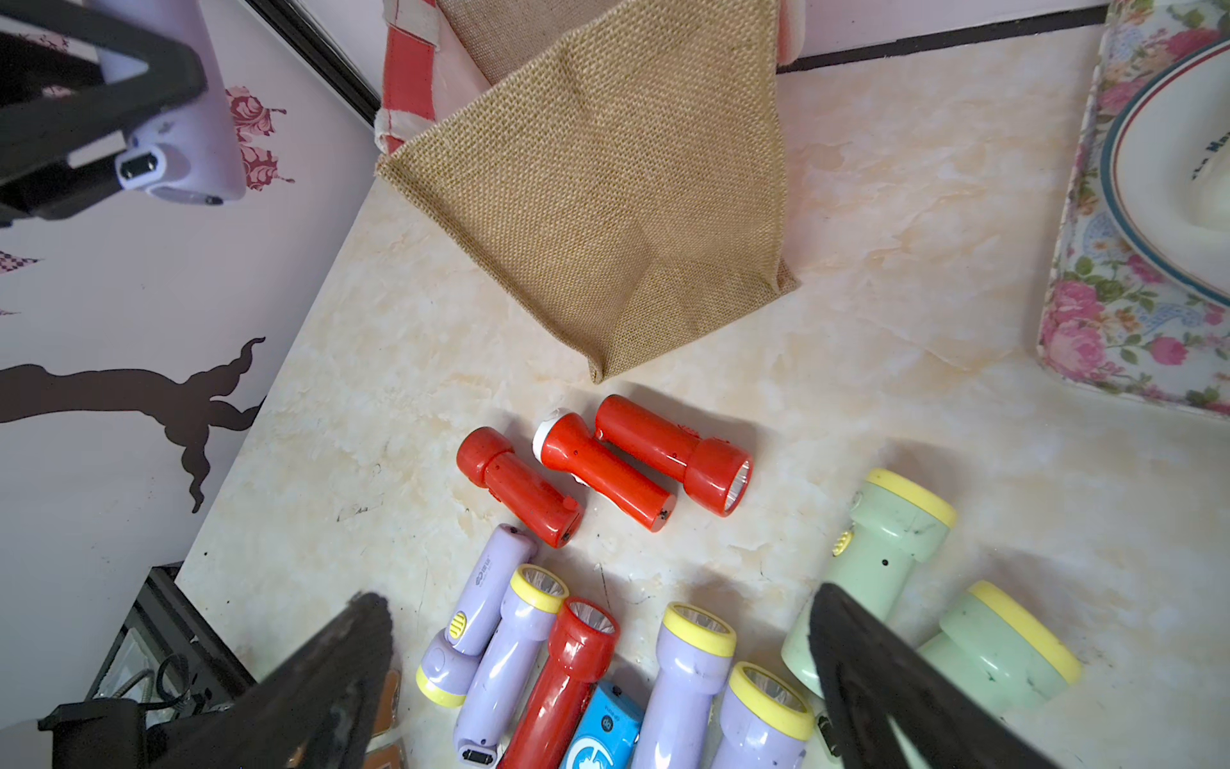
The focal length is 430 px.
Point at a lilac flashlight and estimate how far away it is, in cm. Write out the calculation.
Location: (535, 594)
Endpoints: (483, 657), (528, 677)
Size in the image = sqrt((528 - 483)^2 + (677 - 657)^2) = 49 px
True size ≈ 3.7 cm
Distance from the camera = focal length * true size / size in the image = 430 * 3.7 / 49 = 32.5 cm
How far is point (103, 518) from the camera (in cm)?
55.7
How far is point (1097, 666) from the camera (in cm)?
22.1
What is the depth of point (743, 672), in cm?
25.2
